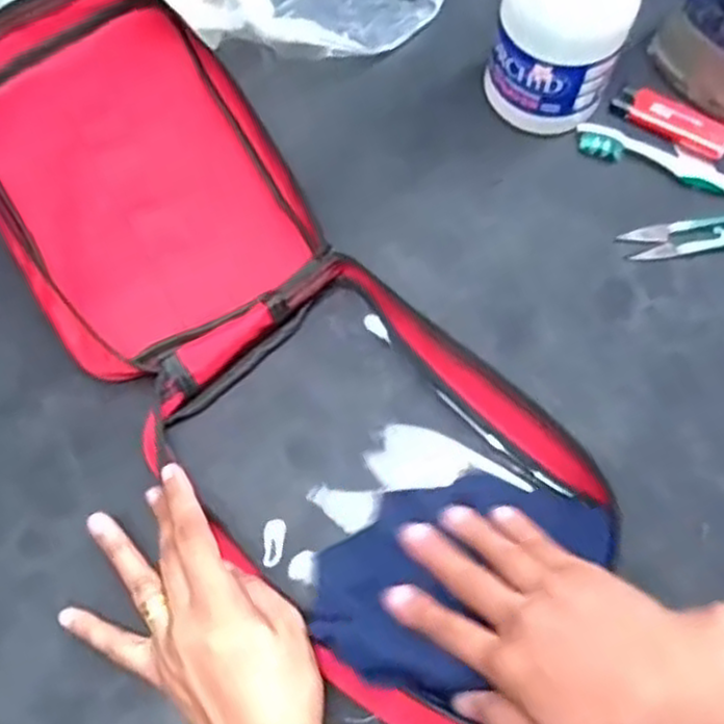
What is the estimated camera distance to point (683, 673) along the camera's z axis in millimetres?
288

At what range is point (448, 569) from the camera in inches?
15.43

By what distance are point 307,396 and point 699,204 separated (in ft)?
0.924

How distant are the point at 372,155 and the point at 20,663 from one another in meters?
0.365

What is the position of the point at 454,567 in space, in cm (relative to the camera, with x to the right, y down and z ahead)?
(4.8, 10.7, 39.1)

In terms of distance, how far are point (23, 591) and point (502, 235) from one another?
0.352 metres

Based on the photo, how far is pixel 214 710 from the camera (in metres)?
0.349

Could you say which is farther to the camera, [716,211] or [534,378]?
[716,211]

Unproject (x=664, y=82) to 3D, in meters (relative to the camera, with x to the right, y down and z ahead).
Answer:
(0.207, -0.191, 0.533)

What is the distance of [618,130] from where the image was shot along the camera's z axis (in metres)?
0.517

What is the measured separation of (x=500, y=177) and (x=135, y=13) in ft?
0.852

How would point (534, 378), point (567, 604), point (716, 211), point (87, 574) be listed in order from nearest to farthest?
point (567, 604) < point (87, 574) < point (534, 378) < point (716, 211)

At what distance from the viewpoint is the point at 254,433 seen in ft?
1.439

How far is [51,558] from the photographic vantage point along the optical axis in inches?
16.33

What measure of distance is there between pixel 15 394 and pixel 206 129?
0.671 ft

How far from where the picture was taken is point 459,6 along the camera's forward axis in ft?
1.816

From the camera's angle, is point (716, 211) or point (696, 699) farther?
point (716, 211)

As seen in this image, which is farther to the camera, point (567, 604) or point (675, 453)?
point (675, 453)

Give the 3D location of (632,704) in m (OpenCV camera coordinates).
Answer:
(0.108, 0.137, 0.297)

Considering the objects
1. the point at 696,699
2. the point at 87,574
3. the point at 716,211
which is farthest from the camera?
the point at 716,211

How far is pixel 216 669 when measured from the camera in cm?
34.8

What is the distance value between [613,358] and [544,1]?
8.25 inches

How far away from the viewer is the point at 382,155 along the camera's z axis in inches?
19.76
